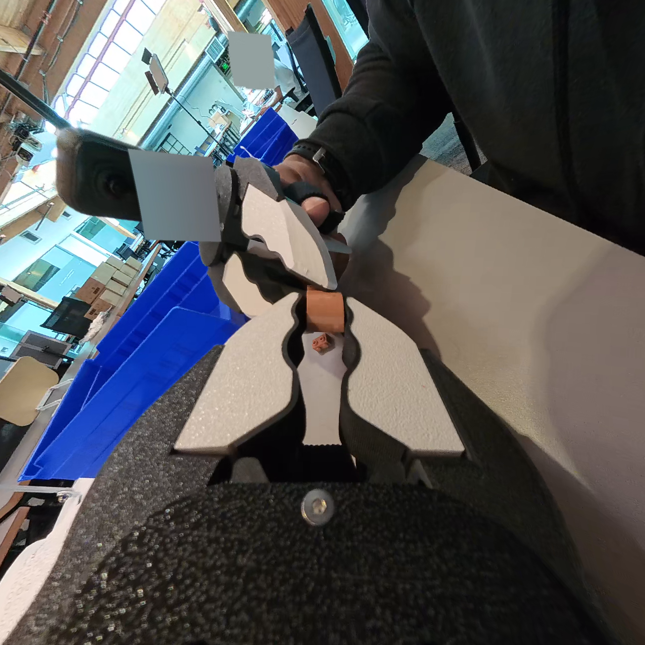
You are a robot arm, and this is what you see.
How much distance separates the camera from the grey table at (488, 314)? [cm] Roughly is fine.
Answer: 17 centimeters
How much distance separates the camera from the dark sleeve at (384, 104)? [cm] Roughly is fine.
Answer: 27 centimeters
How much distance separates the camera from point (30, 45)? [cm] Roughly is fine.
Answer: 334 centimeters
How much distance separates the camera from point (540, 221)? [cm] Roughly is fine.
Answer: 18 centimeters
